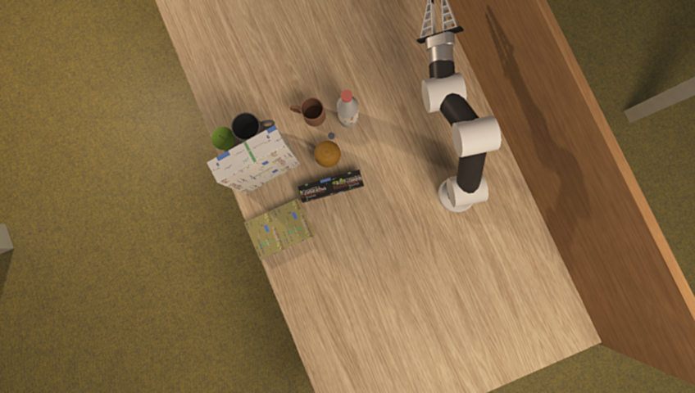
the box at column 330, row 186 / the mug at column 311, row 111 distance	0.25 meters.
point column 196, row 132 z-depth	2.08 meters.
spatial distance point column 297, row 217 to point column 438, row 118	0.52 meters.
